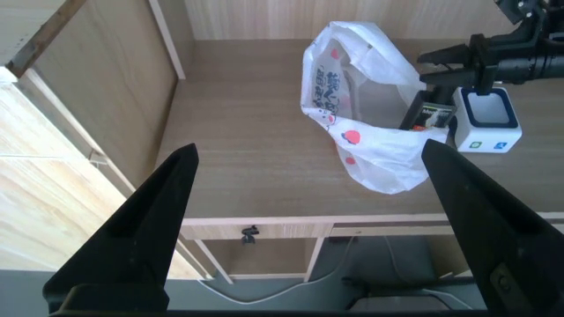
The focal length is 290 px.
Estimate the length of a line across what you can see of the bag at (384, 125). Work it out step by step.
True size ≈ 29.6 cm
Endpoints: (318, 35), (424, 179)
Apparent size = √((424 - 318)² + (179 - 35)²) = 179 px
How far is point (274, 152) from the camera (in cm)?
54.2
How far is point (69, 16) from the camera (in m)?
0.339
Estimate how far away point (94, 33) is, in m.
0.383
